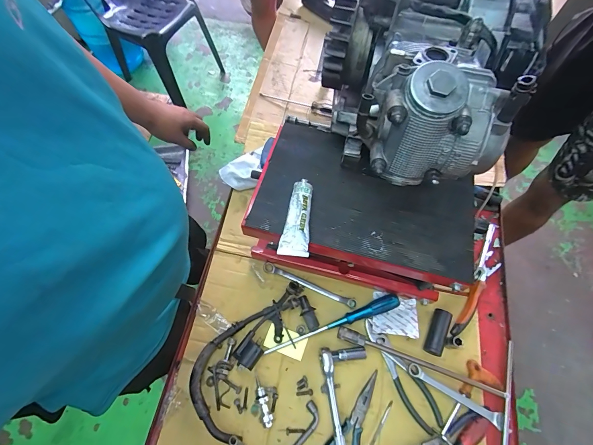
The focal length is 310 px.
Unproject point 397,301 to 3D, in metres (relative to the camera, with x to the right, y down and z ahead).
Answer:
(0.189, 0.148, 0.575)

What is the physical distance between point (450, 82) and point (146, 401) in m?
1.347

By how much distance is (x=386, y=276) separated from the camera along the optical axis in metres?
0.577

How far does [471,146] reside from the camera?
30.6cm

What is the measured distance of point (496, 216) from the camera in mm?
675

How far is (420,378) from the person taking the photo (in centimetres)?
52.9

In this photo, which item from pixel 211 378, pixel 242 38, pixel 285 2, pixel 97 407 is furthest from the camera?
pixel 242 38

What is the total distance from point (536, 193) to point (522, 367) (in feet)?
2.327

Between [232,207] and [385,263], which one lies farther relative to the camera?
[232,207]

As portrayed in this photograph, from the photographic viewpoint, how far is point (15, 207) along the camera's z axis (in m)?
0.172

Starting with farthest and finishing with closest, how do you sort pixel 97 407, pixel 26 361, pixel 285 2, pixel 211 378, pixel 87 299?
pixel 285 2, pixel 211 378, pixel 97 407, pixel 87 299, pixel 26 361

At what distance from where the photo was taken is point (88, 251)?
8.33 inches

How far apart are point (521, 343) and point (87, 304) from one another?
153.6cm

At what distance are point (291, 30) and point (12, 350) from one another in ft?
3.308

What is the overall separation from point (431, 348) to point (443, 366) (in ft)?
0.152

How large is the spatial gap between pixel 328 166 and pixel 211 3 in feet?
8.347

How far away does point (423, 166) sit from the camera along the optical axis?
1.094 feet

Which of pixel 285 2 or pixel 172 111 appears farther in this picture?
pixel 285 2

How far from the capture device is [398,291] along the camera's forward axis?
581 millimetres

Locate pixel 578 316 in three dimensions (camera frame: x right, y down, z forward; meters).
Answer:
(1.198, 0.400, 1.304)

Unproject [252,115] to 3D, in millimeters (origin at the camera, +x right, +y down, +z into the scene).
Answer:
(-110, -270, 775)

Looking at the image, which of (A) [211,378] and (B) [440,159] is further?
(A) [211,378]

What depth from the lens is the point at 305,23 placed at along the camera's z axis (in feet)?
3.076
